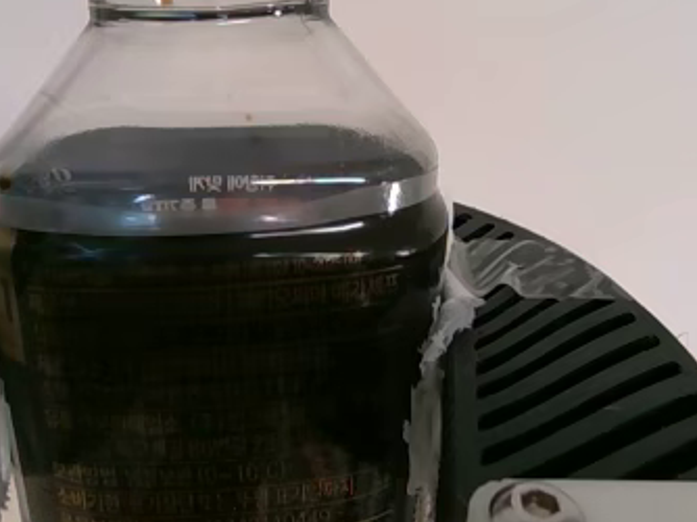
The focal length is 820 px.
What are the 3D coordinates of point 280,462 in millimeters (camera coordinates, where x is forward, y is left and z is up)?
(95, 8, -23)

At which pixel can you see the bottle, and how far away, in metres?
(218,356), 0.089 metres

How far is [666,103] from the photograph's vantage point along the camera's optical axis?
0.517 meters

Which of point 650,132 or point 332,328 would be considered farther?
point 650,132

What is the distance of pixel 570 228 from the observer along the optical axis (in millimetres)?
580

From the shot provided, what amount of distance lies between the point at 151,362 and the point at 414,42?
0.391 m

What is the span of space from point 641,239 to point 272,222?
1.845ft

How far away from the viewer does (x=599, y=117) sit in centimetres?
51.8

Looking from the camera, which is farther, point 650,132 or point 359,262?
point 650,132

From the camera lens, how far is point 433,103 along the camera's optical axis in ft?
1.545

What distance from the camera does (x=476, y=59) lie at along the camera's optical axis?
467 millimetres

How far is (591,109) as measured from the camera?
513 mm

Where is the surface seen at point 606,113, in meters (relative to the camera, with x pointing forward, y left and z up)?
(0.517, -0.160, 0.092)

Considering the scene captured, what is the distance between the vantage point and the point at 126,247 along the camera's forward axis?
3.31 inches

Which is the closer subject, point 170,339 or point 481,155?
point 170,339

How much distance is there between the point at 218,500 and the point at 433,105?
0.399 metres

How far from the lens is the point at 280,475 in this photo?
3.76 inches
